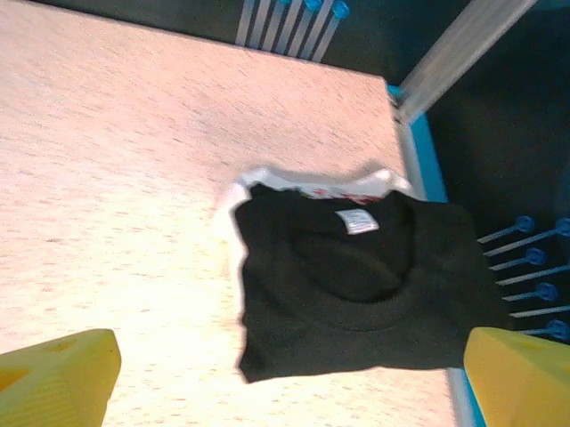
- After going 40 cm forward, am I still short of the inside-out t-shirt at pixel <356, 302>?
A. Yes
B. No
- B.
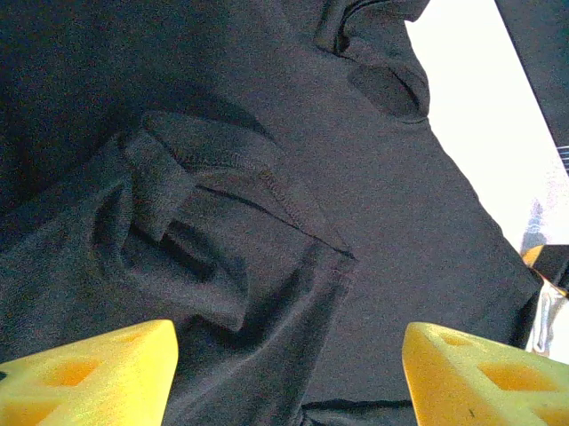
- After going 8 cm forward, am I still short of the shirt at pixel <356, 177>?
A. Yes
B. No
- A.
